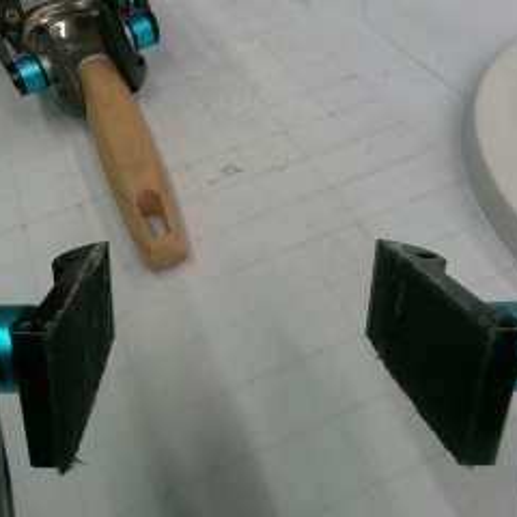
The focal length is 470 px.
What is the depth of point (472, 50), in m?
0.224
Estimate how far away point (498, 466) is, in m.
0.121
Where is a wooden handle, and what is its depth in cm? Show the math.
Position in the image: (128, 154)
Edges: (106, 171), (156, 151)
Size in the image = √((156 − 106)² + (171 − 151)²) = 54 px
Real size ≈ 2.1 cm
Depth = focal length × real size ÷ size in the image = 470 × 2.1 ÷ 54 = 18.3 cm
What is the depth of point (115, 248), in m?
0.180
